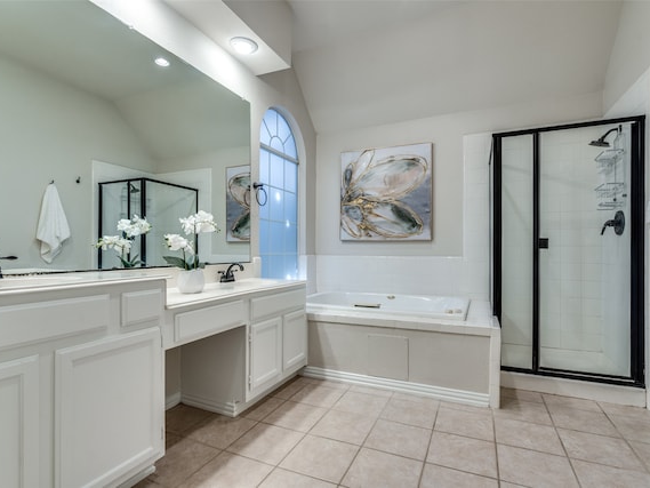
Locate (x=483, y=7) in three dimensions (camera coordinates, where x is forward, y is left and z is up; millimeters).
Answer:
(2698, -1274, 1894)

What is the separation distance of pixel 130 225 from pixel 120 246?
124 mm

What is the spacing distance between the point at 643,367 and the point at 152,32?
3.71m

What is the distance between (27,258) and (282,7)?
7.87 feet

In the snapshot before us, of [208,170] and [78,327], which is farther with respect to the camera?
[208,170]

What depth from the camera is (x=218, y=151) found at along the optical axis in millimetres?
2472

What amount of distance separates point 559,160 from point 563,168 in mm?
78

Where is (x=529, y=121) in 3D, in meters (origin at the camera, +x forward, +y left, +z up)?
(3.11, -1.90, 1.13)

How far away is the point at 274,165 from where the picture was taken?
337cm

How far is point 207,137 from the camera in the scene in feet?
7.86

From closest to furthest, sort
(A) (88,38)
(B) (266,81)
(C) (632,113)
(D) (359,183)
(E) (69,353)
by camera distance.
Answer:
(E) (69,353)
(A) (88,38)
(C) (632,113)
(B) (266,81)
(D) (359,183)

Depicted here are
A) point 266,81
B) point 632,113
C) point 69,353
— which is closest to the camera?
point 69,353

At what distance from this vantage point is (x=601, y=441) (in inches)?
71.0

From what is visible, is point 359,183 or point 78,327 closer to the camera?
point 78,327

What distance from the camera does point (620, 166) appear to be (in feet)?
8.05

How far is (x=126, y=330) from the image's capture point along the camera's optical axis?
1.37m

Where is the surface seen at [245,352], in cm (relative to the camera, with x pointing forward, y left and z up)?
(205, 48, -65)

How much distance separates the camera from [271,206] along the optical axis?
332 cm

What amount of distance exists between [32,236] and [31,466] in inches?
35.2

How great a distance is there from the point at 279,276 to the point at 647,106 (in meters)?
3.14

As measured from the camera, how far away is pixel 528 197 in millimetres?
2780

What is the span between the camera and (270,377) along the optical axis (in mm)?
2248

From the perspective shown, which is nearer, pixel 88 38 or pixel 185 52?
pixel 88 38
